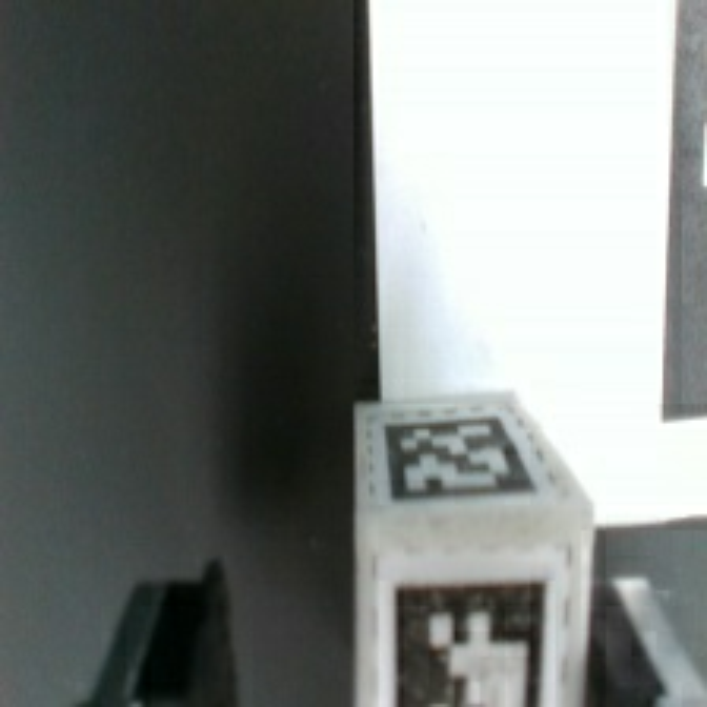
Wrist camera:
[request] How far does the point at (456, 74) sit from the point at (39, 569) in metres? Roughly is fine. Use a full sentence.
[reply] The distance separating the point at (39, 569) and the point at (456, 74) is roughly 0.10 m.
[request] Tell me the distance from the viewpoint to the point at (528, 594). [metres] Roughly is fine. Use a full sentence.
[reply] Measured from the camera, the point at (528, 594) is 0.07 m away.
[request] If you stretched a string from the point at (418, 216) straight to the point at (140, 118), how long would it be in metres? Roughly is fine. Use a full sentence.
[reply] Taking depth into account, the point at (418, 216) and the point at (140, 118) are 0.05 m apart.
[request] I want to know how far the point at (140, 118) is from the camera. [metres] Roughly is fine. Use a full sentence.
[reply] The picture puts the point at (140, 118) at a depth of 0.09 m.
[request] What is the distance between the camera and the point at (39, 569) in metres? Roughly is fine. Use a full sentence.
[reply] The point at (39, 569) appears at a camera distance of 0.10 m.
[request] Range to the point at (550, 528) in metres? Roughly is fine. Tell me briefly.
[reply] The depth of the point at (550, 528) is 0.07 m.
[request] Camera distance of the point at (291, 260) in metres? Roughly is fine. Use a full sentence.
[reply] The z-distance from the camera to the point at (291, 260) is 0.09 m.
